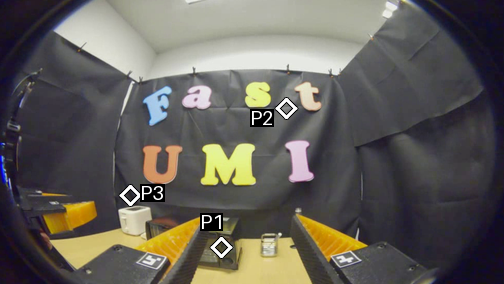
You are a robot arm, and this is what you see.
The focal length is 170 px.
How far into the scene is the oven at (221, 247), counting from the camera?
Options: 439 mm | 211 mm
439 mm

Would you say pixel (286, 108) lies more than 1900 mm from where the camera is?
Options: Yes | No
No

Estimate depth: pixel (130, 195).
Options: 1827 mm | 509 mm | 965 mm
965 mm

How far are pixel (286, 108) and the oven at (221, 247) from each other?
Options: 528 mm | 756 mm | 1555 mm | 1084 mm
1084 mm

